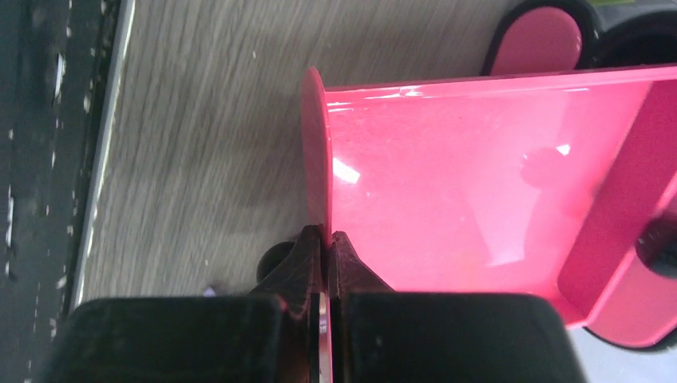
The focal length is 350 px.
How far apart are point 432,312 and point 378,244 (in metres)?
0.17

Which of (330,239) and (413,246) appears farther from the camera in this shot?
(413,246)

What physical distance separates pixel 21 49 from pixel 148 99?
0.04m

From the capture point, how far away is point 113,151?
0.13 meters

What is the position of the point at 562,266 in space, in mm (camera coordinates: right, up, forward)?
(164, -50, 246)

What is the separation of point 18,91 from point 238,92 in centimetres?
7.4

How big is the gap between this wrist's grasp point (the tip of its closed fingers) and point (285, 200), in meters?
0.07

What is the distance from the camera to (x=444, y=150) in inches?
6.84

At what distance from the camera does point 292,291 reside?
8.1 cm

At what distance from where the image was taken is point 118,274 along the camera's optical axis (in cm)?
16.5

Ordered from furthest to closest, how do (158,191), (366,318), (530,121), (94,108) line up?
(530,121), (158,191), (94,108), (366,318)

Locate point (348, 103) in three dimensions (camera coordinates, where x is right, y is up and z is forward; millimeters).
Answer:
(5, 36, 133)

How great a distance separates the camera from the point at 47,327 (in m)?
0.16

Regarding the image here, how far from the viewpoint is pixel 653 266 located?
0.637ft

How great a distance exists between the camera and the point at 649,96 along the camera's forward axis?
18.5 centimetres

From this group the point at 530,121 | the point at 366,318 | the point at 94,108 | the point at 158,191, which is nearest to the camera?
the point at 366,318

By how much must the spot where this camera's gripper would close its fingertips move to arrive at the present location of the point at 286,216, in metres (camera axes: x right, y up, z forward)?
(-0.027, 0.005, 0.066)

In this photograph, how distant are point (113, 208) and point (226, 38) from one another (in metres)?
0.09

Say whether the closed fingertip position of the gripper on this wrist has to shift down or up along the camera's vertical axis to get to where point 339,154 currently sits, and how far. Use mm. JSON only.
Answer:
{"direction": "up", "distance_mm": 38}

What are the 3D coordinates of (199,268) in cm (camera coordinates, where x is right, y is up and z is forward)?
(-7.6, -4.1, 19.5)

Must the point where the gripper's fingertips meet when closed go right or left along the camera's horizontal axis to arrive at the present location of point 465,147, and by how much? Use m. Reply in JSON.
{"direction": "right", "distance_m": 0.070}

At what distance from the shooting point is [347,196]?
17.7 centimetres

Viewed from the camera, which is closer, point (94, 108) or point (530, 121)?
point (94, 108)

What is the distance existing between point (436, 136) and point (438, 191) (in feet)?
0.11

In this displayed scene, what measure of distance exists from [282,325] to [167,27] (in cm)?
12.6

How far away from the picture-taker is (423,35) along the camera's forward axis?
20.2 centimetres
